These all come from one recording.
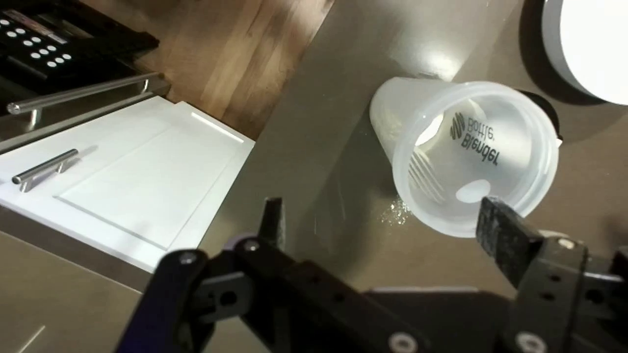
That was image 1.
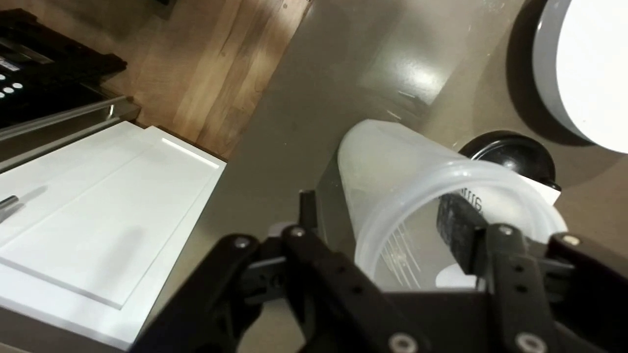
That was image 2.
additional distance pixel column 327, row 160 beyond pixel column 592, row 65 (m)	0.082
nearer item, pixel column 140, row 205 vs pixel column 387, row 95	pixel column 387, row 95
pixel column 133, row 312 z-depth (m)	0.495
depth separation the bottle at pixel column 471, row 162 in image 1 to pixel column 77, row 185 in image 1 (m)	0.289
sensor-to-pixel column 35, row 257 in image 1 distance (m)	0.441
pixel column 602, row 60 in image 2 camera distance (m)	0.245
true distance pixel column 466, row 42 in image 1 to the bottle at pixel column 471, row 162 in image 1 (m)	0.141
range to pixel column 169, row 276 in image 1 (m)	0.099
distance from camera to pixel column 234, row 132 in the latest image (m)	1.216
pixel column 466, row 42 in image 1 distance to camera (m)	0.355
